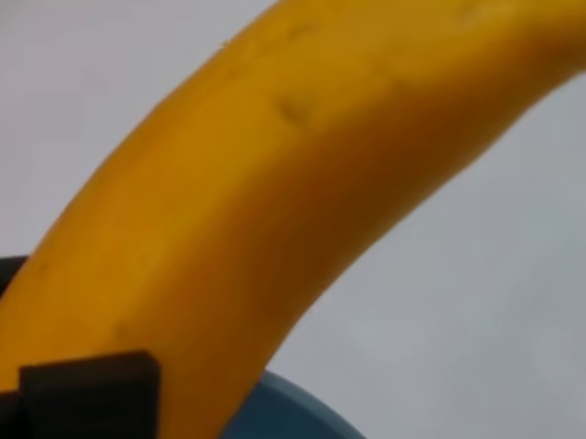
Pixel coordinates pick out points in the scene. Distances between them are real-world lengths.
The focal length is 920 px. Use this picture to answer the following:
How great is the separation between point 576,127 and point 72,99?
0.828 ft

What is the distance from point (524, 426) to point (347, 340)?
0.070m

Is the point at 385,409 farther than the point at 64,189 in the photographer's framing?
No

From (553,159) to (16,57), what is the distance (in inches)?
12.08

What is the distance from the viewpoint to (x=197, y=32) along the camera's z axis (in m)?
0.497

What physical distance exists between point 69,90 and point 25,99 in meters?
0.026

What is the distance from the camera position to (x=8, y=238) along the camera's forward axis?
1.395 feet

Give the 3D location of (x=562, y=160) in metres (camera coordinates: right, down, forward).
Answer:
(0.109, -0.024, 0.383)

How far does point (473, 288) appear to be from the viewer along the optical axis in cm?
35.3

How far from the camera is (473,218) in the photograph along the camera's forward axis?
0.374 m

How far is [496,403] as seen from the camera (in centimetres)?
32.2

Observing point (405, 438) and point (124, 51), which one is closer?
point (405, 438)

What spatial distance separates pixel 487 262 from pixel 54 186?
0.210m

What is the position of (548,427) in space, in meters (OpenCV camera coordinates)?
(0.084, 0.069, 0.313)

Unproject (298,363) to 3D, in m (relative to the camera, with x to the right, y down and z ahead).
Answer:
(0.002, 0.055, 0.350)

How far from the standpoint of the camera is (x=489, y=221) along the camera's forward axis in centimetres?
37.2

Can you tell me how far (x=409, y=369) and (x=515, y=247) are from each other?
2.57 inches

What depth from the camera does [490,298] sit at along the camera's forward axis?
348 millimetres

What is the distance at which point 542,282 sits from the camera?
34.8cm

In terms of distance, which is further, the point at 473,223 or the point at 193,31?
the point at 193,31

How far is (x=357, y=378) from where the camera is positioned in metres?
0.340
